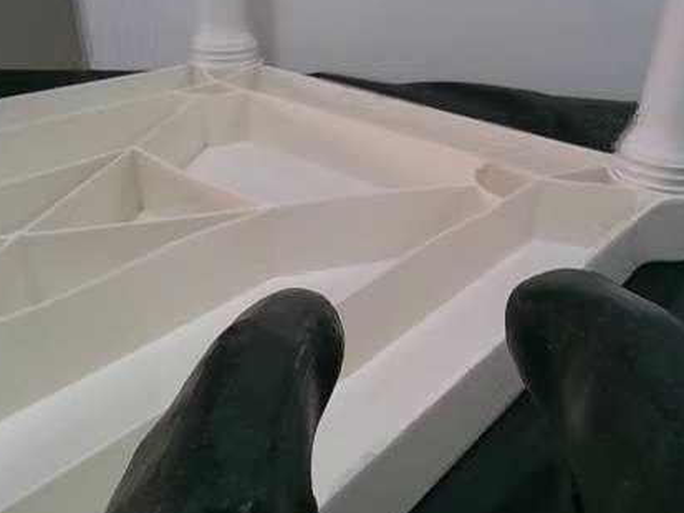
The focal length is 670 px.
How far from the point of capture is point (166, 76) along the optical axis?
51.5 centimetres

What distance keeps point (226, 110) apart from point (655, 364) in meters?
0.462

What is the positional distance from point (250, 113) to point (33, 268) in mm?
275

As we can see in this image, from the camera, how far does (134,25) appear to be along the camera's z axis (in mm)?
624

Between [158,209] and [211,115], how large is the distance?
17.1cm

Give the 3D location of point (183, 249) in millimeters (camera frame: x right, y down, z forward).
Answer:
(-59, -3, 252)

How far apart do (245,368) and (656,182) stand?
0.294 meters

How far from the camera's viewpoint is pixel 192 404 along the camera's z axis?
6.9 cm

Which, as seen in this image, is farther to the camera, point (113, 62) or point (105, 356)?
point (113, 62)

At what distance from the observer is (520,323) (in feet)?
0.311

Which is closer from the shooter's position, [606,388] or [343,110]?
[606,388]

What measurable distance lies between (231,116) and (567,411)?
1.477ft

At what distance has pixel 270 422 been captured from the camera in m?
0.066

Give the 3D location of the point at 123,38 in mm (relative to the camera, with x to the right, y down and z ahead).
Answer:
(-205, -204, 631)

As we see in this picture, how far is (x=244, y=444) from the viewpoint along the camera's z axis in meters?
0.064

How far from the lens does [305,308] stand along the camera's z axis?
0.289ft

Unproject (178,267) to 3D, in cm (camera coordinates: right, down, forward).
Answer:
(-6.1, 0.4, 25.1)

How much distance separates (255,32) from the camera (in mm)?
595

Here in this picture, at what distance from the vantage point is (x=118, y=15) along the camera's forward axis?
2.051ft

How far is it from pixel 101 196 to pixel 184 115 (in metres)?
0.162

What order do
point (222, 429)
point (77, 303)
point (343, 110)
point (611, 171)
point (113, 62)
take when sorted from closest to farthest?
point (222, 429) < point (77, 303) < point (611, 171) < point (343, 110) < point (113, 62)

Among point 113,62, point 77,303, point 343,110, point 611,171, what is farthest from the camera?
point 113,62

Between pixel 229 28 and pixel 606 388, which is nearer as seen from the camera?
pixel 606 388
